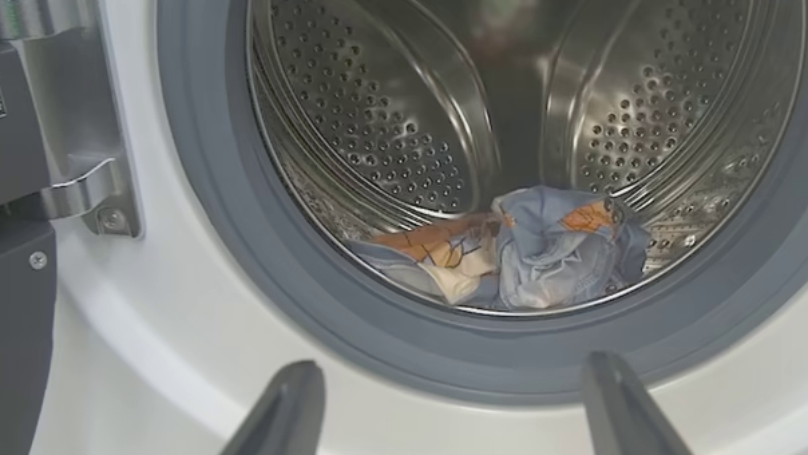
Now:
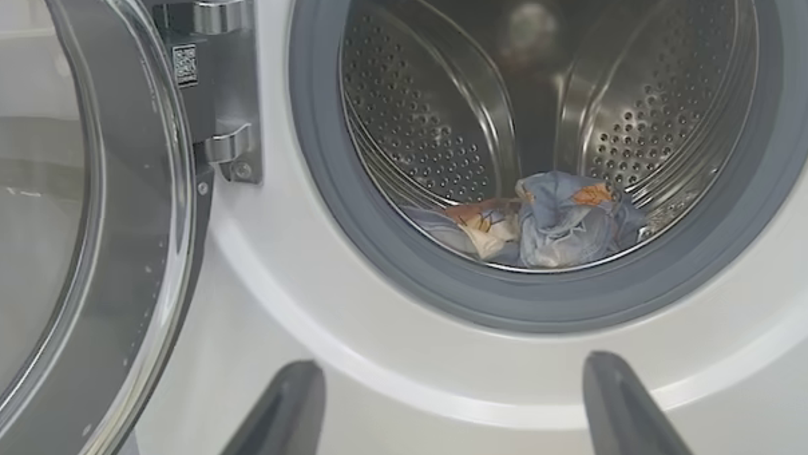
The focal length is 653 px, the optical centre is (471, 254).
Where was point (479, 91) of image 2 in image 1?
[447, 80]
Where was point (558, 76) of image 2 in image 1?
[541, 60]
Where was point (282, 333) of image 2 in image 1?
[191, 422]
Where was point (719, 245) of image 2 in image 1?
[759, 292]
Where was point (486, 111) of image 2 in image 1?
[456, 104]
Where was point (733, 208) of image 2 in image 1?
[779, 245]
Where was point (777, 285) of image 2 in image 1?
out of view
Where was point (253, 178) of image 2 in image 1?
[128, 229]
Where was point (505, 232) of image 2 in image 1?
[480, 263]
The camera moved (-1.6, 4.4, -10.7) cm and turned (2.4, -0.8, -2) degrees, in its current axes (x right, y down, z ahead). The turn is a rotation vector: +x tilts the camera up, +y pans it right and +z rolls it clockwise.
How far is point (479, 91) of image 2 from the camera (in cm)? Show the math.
Match in image 1: (447, 80)
Lens distortion: small
Without the rotation = (447, 80) rotated by (-2.4, 0.8, 2) degrees = (462, 108)
Parallax in x = 462 - 479 = -17 px
Pixels from centre = 462 - 471 = -9 px
Depth = (focal length × move right - pixels from centre × move ahead) / parallax = (653 × (-1.6) - (-9) × (-10.7)) / (-17) = (-1044.8 - 96.3) / (-17) = -1141.1 / (-17) = 67.1 cm
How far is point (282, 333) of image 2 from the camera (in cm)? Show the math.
Match in image 1: (191, 422)
Lens distortion: small
Without the rotation = (191, 422) rotated by (-2.4, 0.8, 2) degrees = (192, 441)
Parallax in y = 441 - 333 = 108 px
Pixels from centre = 441 - 254 = 187 px
Depth = (focal length × move down - pixels from centre × move ahead) / parallax = (653 × 4.4 - 187 × (-10.7)) / 108 = (2873.2 - (-2000.9)) / 108 = 4874.1 / 108 = 45.1 cm
